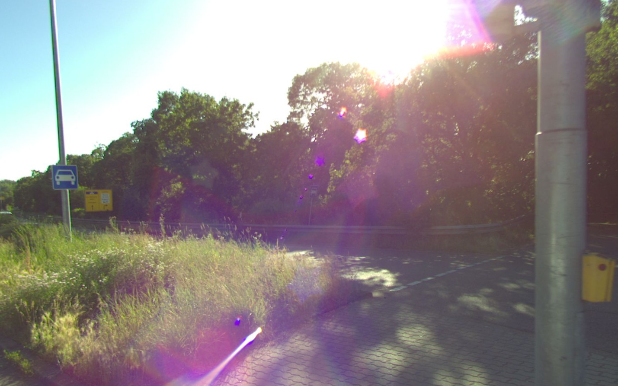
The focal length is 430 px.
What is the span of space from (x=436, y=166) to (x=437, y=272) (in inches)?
433

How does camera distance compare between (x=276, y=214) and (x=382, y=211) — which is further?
(x=276, y=214)

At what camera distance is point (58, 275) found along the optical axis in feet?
23.6

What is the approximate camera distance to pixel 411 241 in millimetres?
16653

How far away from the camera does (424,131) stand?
17373mm

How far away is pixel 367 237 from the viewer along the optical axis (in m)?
17.9

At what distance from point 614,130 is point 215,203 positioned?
911 inches

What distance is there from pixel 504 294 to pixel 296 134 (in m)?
50.6

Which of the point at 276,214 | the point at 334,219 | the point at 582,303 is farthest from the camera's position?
the point at 276,214

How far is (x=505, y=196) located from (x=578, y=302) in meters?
18.3

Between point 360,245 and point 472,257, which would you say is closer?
point 472,257

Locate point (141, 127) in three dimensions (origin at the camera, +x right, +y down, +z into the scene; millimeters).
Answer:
(-19343, -7366, 49100)

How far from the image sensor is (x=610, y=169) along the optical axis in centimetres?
3023

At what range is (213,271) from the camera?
693 cm

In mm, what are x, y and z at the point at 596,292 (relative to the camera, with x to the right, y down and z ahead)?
(4488, 1530, 6952)

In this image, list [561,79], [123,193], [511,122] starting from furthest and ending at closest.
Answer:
[123,193]
[511,122]
[561,79]

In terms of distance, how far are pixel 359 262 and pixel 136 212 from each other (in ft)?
110

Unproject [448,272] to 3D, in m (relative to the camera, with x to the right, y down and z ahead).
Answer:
(3.04, 1.71, 9.57)

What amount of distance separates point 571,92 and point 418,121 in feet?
60.9

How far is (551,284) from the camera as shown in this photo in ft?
25.6

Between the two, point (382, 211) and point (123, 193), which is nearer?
point (382, 211)

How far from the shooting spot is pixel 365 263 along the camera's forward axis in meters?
11.5

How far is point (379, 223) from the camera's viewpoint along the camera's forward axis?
18.3 meters
